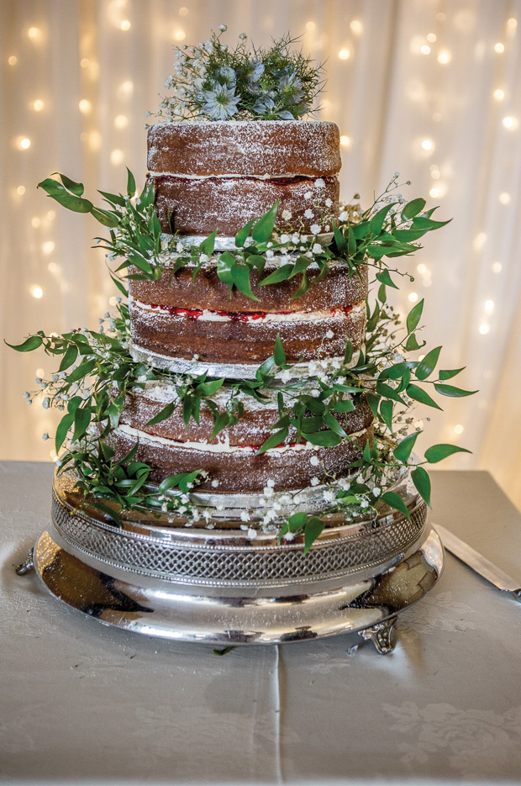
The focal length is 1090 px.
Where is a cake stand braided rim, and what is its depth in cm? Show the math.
Pixel: (234, 546)
Opposite edges: (60, 536), (405, 551)
Apparent span = √((405 - 60)² + (551 - 536)²) = 345 px
Physical span ≈ 33.7 cm
Distance from the camera = focal length × physical span / apparent span = 1090 × 33.7 / 345 = 106.5 cm
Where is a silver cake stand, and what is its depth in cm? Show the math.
Pixel: (237, 576)
Opposite edges: (18, 569), (435, 582)
Apparent span = √((435 - 18)² + (582 - 569)²) = 417 px
Physical span ≈ 40.8 cm
Distance from the camera = focal length × physical span / apparent span = 1090 × 40.8 / 417 = 106.6 cm
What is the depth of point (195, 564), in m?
1.05
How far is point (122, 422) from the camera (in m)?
1.14
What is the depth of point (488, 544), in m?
1.33
